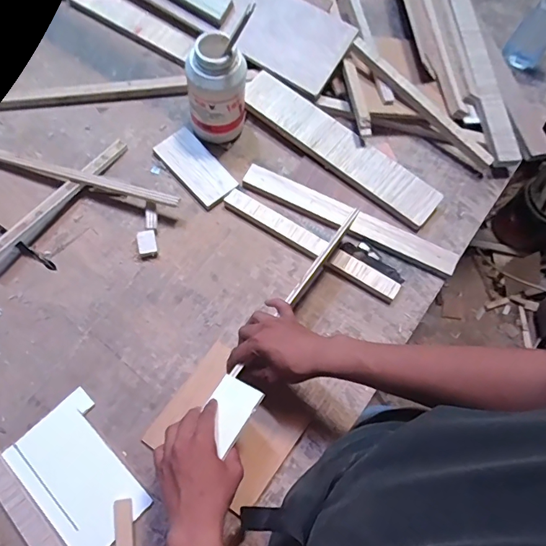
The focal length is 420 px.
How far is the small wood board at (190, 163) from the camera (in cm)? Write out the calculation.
Endpoints: (167, 137), (224, 199)
Actual size: about 14.9 cm
Apparent size = sqrt((224 - 167)^2 + (199 - 137)^2) = 84 px
Depth = focal length * actual size / apparent size = 420 * 14.9 / 84 = 74.5 cm
